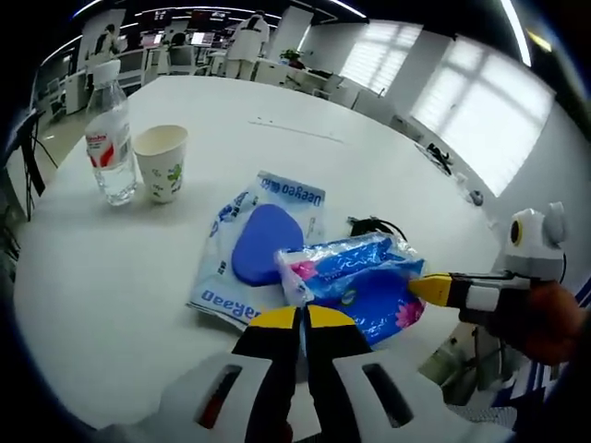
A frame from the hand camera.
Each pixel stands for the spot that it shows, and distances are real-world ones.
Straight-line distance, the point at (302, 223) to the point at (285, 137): 27 cm.
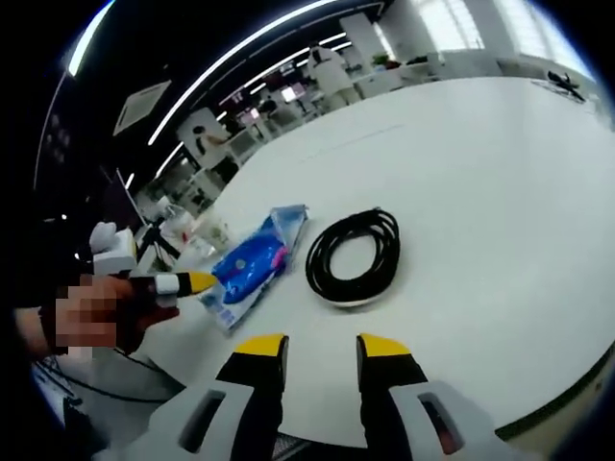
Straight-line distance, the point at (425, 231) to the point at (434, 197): 6 cm.
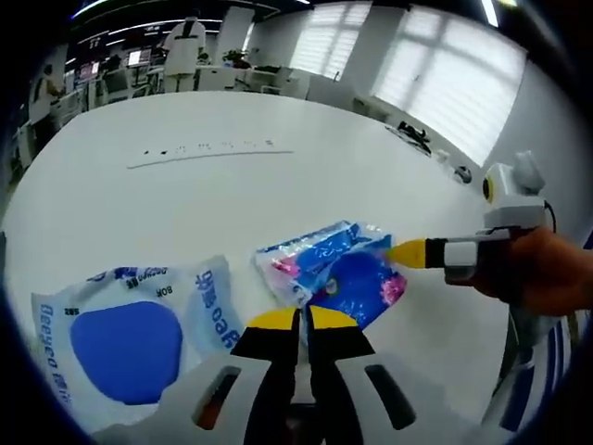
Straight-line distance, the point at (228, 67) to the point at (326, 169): 331 cm.
